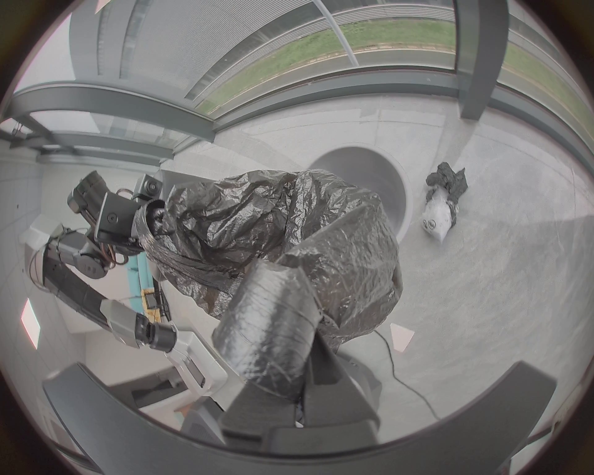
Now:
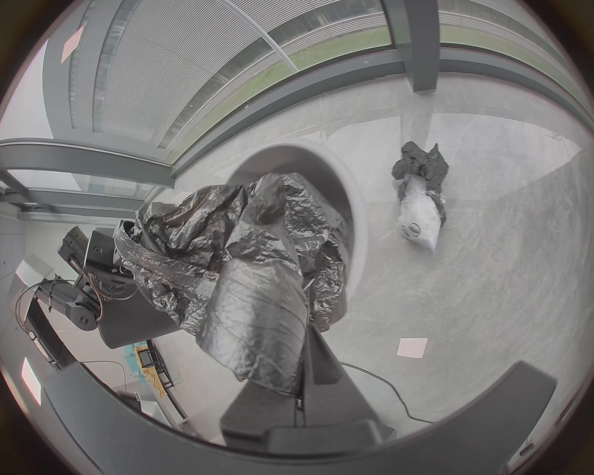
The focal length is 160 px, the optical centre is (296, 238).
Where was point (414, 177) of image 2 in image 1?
[441, 188]
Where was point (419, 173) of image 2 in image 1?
[445, 187]
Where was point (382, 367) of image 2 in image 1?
[383, 325]
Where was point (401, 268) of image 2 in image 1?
[415, 251]
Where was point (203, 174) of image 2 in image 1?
[250, 137]
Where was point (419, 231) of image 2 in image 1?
[435, 226]
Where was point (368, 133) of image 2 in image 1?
[415, 141]
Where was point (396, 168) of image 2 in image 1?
[430, 178]
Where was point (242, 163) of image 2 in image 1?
[331, 150]
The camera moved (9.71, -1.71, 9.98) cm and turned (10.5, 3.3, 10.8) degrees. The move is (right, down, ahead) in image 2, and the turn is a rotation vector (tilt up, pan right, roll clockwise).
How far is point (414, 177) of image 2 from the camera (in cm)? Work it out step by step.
In image 1: (441, 188)
Lens distortion: too large to triangulate
Depth ≈ 23.0 cm
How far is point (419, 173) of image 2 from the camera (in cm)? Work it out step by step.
In image 1: (445, 187)
Lens distortion: too large to triangulate
Depth ≈ 21.7 cm
